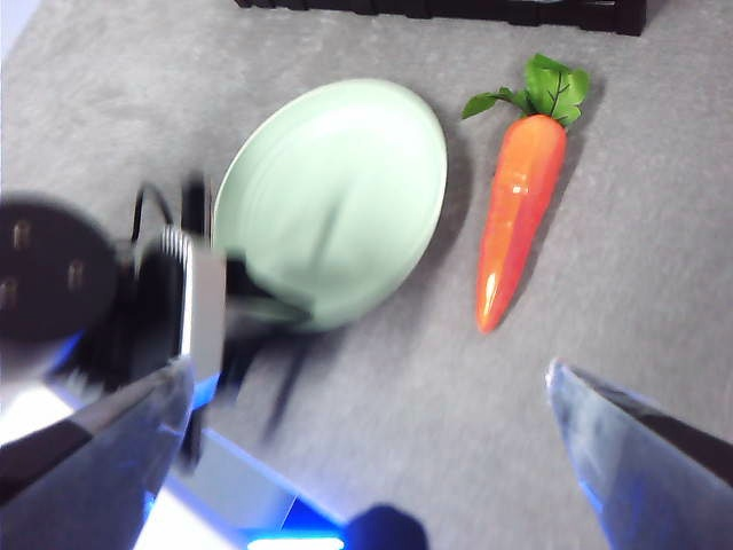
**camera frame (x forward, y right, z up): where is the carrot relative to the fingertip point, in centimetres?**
(18.9, 8.8, 6.0)

